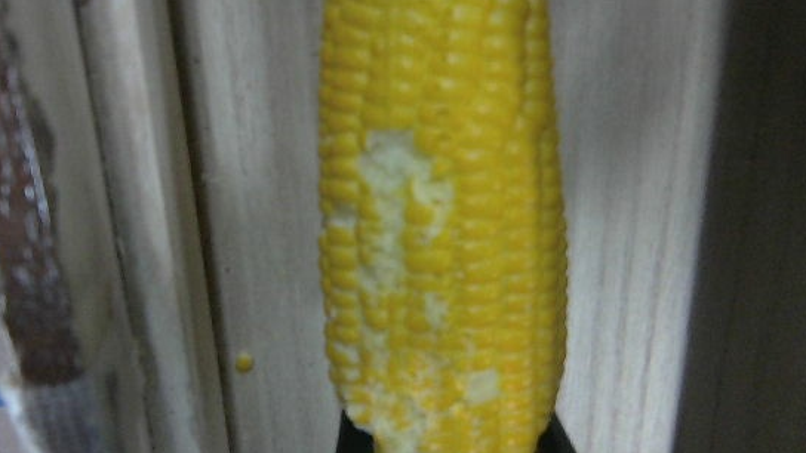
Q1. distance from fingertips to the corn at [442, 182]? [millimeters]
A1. 79

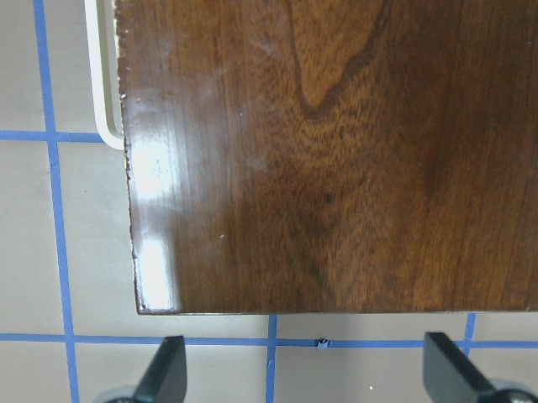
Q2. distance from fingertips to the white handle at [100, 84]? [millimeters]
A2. 207

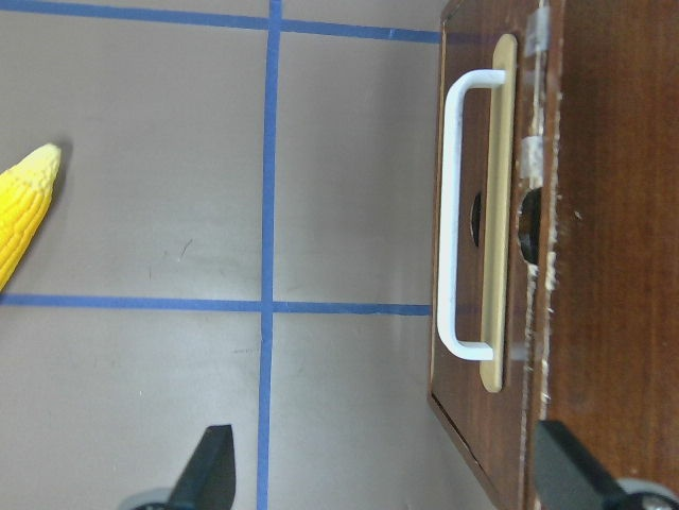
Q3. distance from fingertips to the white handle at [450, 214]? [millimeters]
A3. 173

